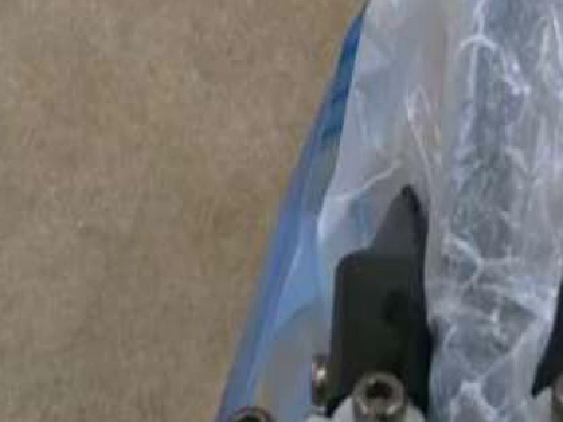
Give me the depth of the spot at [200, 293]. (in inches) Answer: That's 20.6 inches.
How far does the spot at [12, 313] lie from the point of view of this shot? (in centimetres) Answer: Its depth is about 51.1 centimetres.
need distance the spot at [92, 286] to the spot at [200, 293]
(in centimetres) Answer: They're about 8.1 centimetres apart.
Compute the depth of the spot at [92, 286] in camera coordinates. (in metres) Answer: Close to 0.524 metres.
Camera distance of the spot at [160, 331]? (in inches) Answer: 20.0 inches, roughly.
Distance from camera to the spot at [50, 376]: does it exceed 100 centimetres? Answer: no
